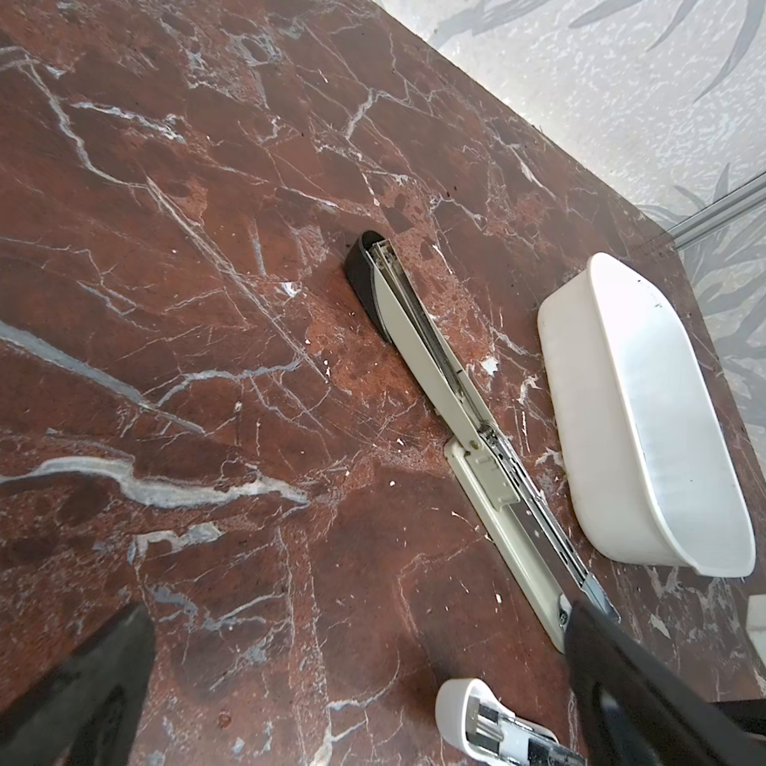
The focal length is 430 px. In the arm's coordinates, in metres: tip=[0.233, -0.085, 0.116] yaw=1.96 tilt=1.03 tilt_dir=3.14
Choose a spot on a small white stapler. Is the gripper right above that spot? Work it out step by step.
Small white stapler: pixel (475, 722)
Going straight down, the gripper lands at: (206, 618)
Offset right in the picture ≈ 0.116 m
Offset up in the picture ≈ -0.040 m
Picture right, in the arm's axes = (cos(yaw), sin(yaw)) = (cos(1.96), sin(1.96)) = (-0.379, 0.925)
Picture up, in the arm's axes = (-sin(yaw), cos(yaw)) = (-0.925, -0.379)
Move = offset right * picture right + offset up * picture up = 0.116 * (-0.379, 0.925) + (-0.040) * (-0.925, -0.379) = (-0.007, 0.122) m
Goal = tip + move = (0.233, -0.085) + (-0.007, 0.122) = (0.226, 0.037) m
Distance to move = sqrt((-0.007)^2 + 0.122^2) = 0.122 m
Lined up (within 0.02 m)? 0.122 >= 0.02, so no
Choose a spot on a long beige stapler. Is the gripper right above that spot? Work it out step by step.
Long beige stapler: pixel (436, 371)
Going straight down, the gripper lands at: (206, 618)
Offset right in the picture ≈ 0.114 m
Offset up in the picture ≈ 0.126 m
Picture right, in the arm's axes = (cos(yaw), sin(yaw)) = (cos(1.96), sin(1.96)) = (-0.379, 0.925)
Picture up, in the arm's axes = (-sin(yaw), cos(yaw)) = (-0.925, -0.379)
Move = offset right * picture right + offset up * picture up = 0.114 * (-0.379, 0.925) + 0.126 * (-0.925, -0.379) = (-0.160, 0.058) m
Goal = tip + move = (0.233, -0.085) + (-0.160, 0.058) = (0.073, -0.027) m
Distance to move = sqrt((-0.160)^2 + 0.058^2) = 0.170 m
Lined up (within 0.02 m)? 0.170 >= 0.02, so no
